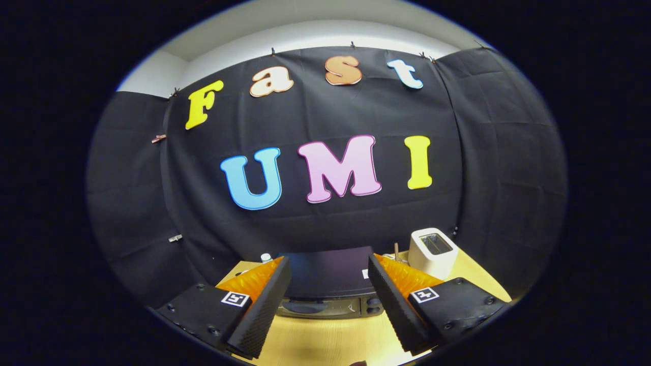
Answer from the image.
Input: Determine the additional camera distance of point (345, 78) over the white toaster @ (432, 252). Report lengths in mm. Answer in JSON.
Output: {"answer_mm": 255}
